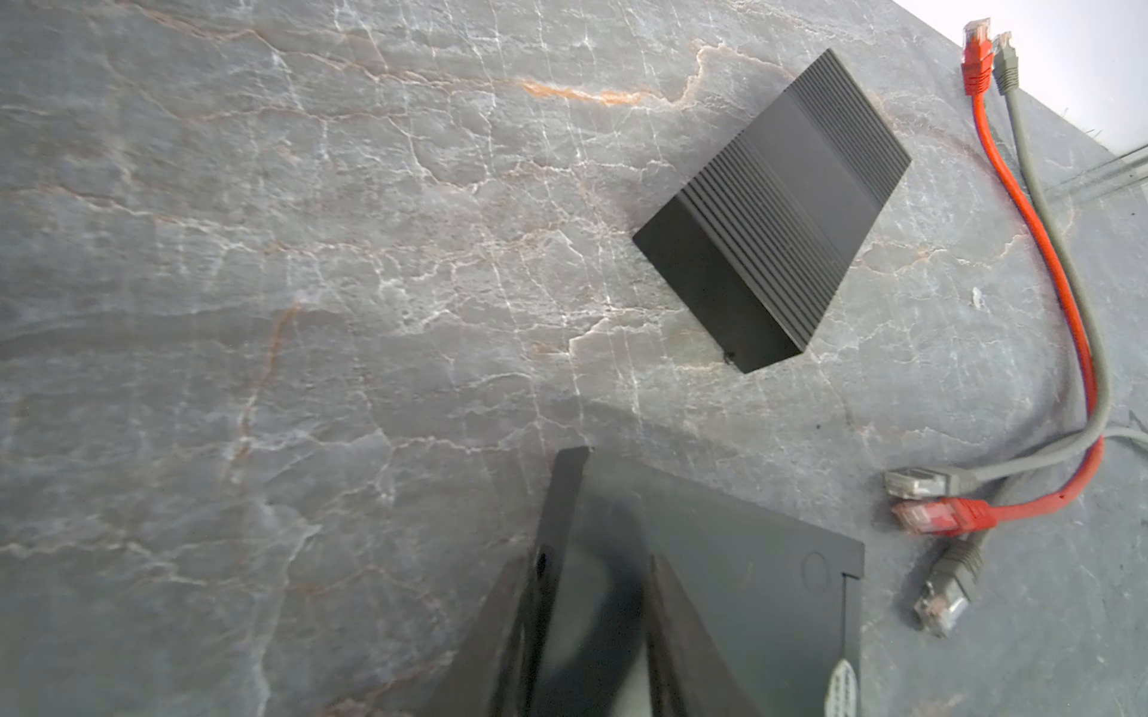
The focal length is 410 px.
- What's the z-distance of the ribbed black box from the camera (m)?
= 0.138
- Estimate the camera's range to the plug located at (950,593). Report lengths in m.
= 0.163
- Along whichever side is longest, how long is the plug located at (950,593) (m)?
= 0.042
